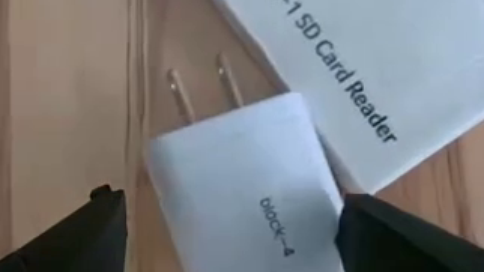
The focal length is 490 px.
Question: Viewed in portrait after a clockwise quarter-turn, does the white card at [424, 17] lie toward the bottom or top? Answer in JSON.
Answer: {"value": "bottom"}

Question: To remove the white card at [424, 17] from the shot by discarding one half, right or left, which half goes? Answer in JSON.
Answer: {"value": "right"}

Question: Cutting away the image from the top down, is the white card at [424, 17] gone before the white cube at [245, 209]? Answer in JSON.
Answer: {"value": "yes"}

